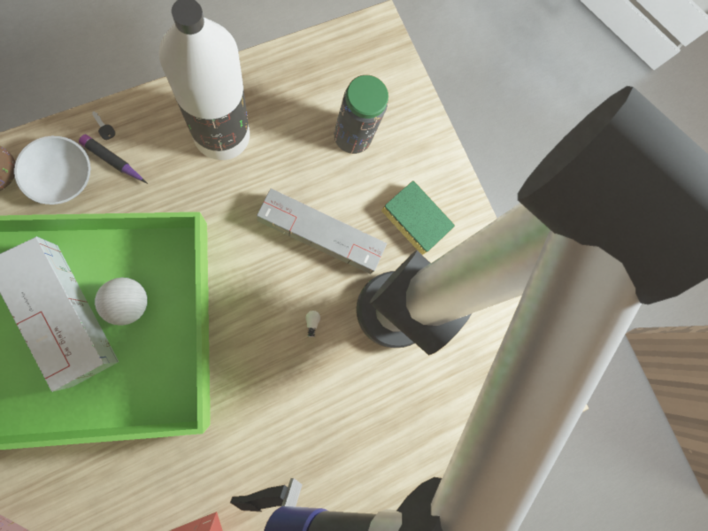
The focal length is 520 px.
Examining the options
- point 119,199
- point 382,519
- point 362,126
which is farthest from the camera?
point 119,199

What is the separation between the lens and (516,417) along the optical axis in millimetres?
355

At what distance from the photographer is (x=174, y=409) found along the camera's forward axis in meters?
0.751

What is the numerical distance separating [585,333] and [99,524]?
71.1cm

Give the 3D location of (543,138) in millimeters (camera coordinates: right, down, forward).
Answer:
(613, -410, 1674)

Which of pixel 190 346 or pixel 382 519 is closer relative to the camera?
pixel 382 519

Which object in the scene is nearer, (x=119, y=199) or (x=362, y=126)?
(x=362, y=126)

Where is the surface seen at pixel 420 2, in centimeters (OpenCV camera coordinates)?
(21.6, -85.3, 168.1)

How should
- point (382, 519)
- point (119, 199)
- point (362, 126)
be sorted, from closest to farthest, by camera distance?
point (382, 519) → point (362, 126) → point (119, 199)

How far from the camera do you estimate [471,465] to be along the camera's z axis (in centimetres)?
38.8

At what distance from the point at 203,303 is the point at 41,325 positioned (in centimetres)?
20.6

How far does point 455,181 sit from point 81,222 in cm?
57.2

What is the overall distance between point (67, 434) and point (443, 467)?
0.539 meters

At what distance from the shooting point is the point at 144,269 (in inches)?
30.40

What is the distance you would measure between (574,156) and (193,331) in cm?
62.5

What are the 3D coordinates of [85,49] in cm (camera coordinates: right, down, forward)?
(-78.0, -62.8, 150.6)

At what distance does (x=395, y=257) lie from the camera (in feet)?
2.729

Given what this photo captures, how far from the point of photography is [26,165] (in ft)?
2.489

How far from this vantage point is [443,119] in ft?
2.880

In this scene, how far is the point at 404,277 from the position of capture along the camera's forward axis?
23.92 inches

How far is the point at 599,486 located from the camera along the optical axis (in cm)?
153.8

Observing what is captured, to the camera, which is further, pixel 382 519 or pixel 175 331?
pixel 175 331

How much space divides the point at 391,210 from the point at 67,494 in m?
0.615
